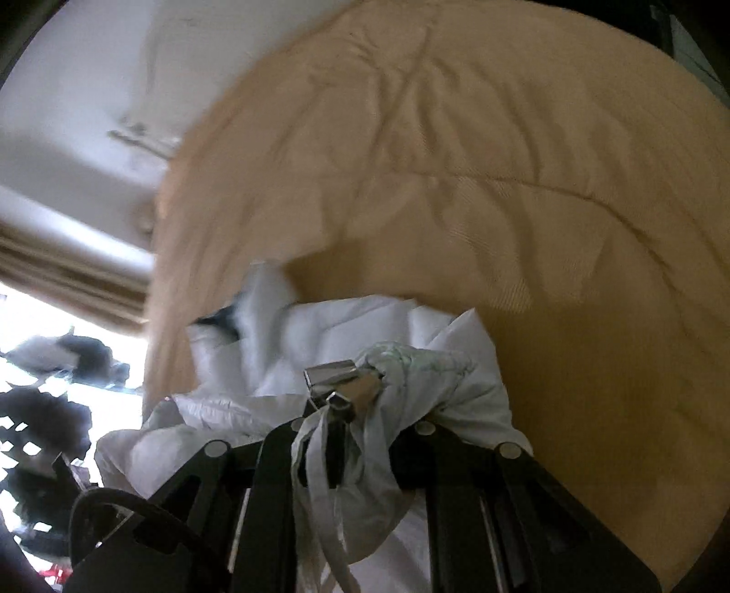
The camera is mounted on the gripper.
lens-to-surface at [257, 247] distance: 296 mm
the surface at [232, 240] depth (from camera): 341 mm
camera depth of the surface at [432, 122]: 196 mm
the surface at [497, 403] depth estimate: 97 mm
